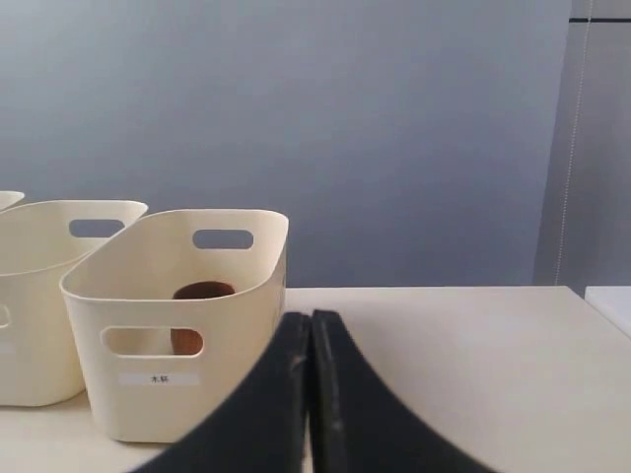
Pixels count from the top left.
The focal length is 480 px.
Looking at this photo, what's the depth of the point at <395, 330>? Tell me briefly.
About 59 cm from the camera.

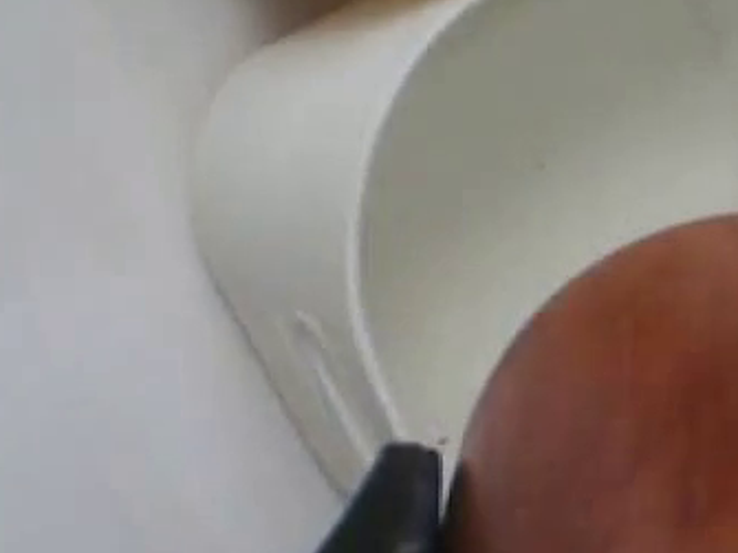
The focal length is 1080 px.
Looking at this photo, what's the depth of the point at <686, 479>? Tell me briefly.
About 8 cm from the camera.

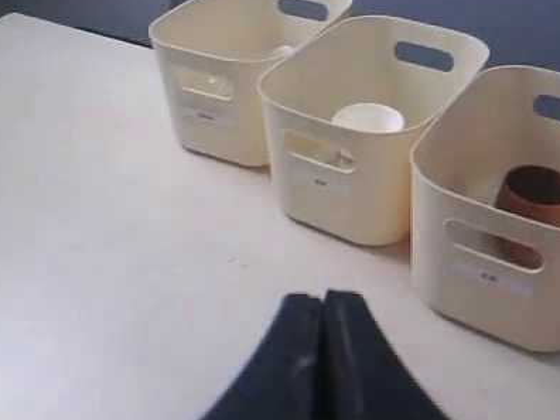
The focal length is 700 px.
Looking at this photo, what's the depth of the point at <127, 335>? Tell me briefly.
About 62 cm from the camera.

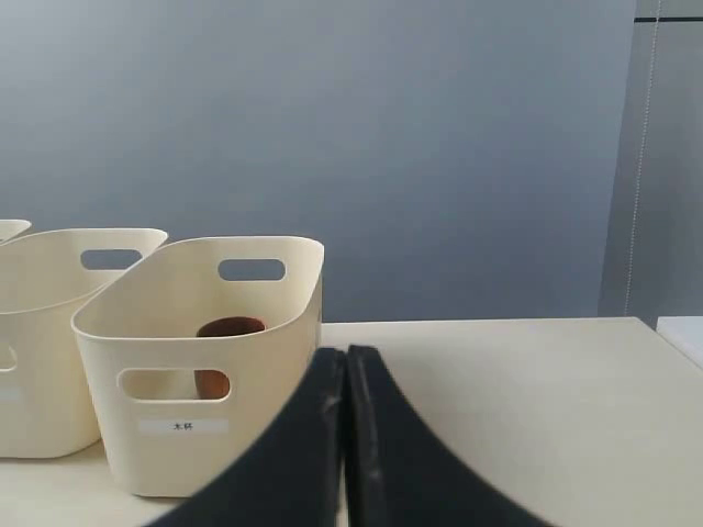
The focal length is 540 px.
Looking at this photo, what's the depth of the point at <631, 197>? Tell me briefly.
About 99 cm from the camera.

